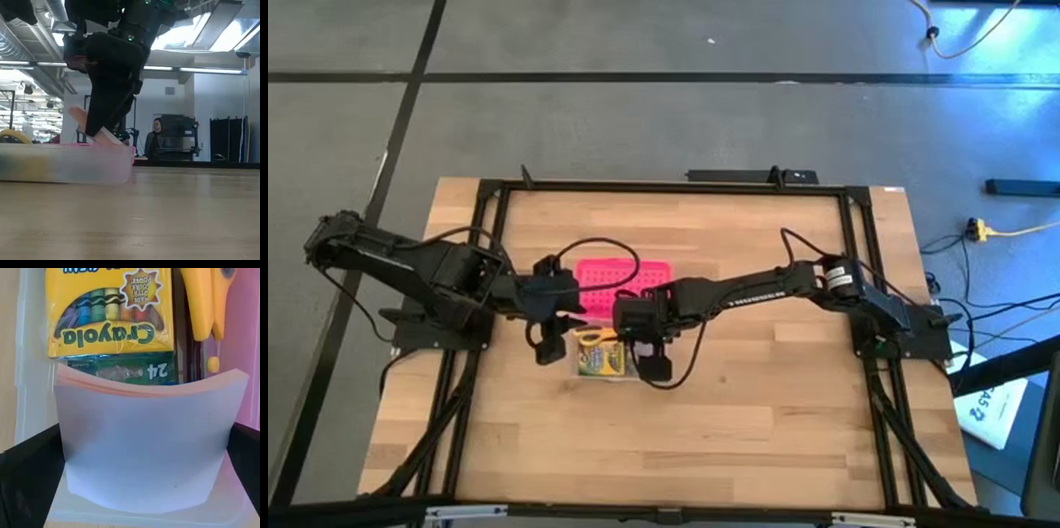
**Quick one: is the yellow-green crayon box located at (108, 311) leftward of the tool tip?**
Yes

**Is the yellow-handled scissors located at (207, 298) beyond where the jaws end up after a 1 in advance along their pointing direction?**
Yes

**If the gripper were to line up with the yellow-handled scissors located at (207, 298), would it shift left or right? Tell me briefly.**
right

